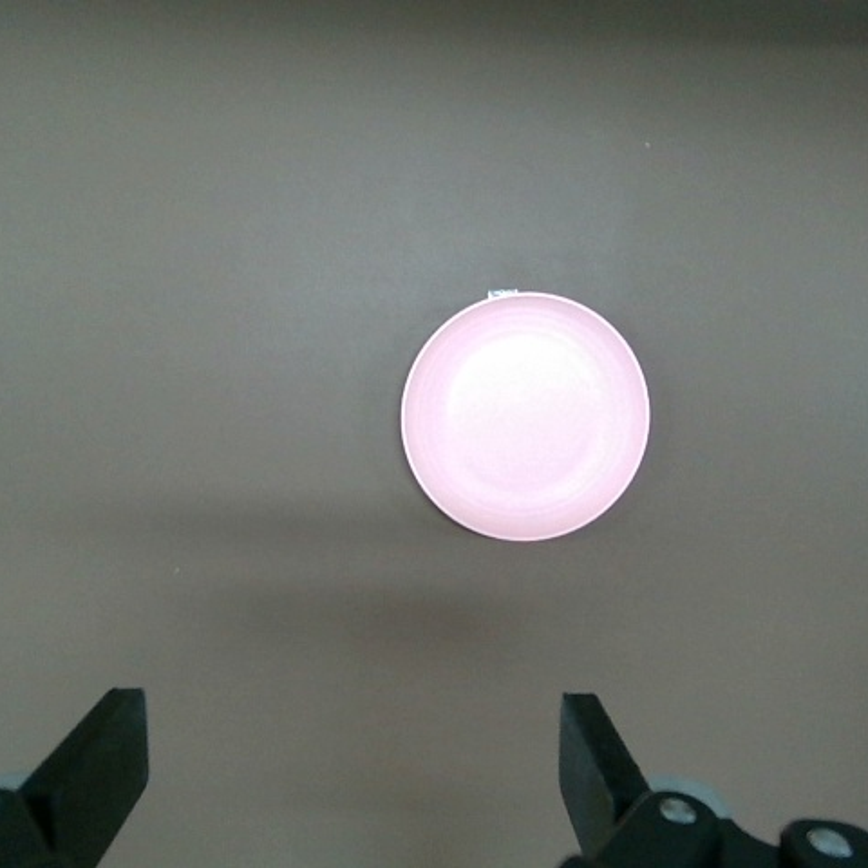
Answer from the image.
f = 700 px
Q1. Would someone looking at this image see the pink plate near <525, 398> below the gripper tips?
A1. No.

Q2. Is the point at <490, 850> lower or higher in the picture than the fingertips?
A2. In the picture, the point at <490, 850> appears lower than the fingertips.

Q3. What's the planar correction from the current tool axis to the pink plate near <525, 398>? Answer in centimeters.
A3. Move the gripper 11.2 cm to the right and 6.1 cm up.

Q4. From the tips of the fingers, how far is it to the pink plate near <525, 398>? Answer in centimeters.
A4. The gap is 43.5 cm.

